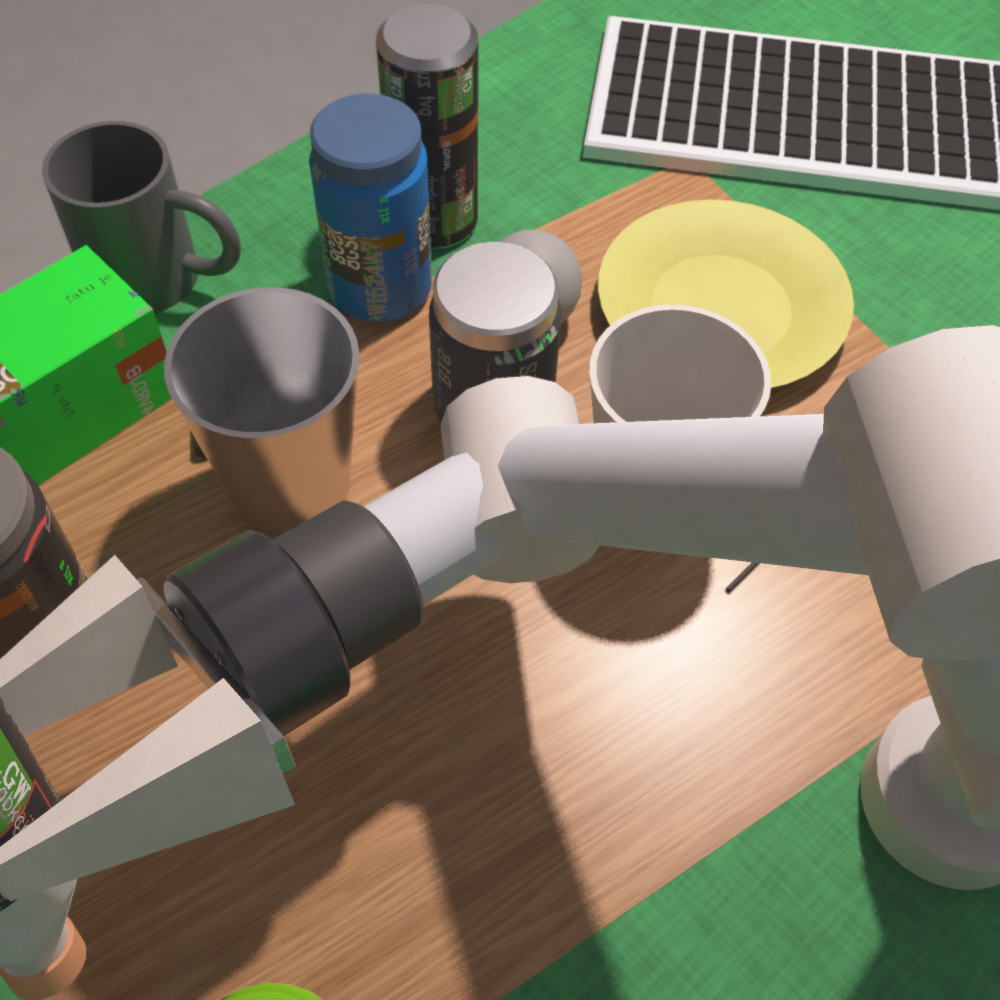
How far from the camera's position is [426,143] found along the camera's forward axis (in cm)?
66.1

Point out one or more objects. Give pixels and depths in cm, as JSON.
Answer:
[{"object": "cup", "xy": [265, 387], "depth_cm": 62.0}]

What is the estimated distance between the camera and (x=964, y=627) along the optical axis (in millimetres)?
311

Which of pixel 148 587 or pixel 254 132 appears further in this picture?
pixel 254 132

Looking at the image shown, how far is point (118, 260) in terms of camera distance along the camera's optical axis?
663 millimetres

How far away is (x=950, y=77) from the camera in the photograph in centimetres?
80.1

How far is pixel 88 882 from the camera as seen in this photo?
0.527 metres

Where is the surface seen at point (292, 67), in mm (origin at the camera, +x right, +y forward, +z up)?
(-364, 2153, 758)

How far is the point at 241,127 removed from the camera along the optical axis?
2.066 metres

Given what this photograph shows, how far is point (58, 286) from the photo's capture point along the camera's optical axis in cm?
61.9

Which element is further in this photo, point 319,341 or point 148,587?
point 319,341

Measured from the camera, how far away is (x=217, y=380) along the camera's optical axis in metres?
0.596

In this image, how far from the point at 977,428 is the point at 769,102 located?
54.4 centimetres

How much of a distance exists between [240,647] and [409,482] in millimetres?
106

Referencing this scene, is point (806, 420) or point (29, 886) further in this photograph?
point (29, 886)

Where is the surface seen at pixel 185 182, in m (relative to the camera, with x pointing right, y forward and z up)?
(-0.510, 1.993, 0.515)

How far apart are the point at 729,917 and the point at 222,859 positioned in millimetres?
220

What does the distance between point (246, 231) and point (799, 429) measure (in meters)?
0.472
